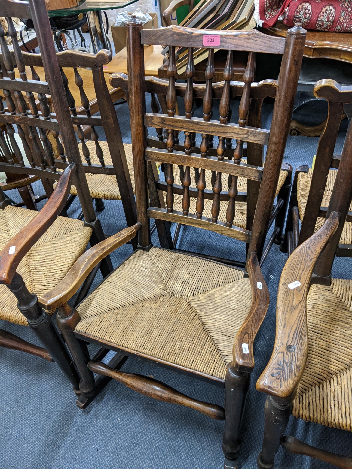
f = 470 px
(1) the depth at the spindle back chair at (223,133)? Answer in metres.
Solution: The depth is 1.169 metres.
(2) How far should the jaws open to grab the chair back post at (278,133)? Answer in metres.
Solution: It measures about 0.039 metres.
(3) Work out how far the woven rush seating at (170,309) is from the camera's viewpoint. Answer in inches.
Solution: Somewhere near 48.9 inches.
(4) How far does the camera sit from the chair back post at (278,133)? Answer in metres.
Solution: 1.097 metres.
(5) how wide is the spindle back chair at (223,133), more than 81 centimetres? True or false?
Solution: False
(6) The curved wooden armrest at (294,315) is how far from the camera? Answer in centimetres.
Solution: Close to 98.9 centimetres.
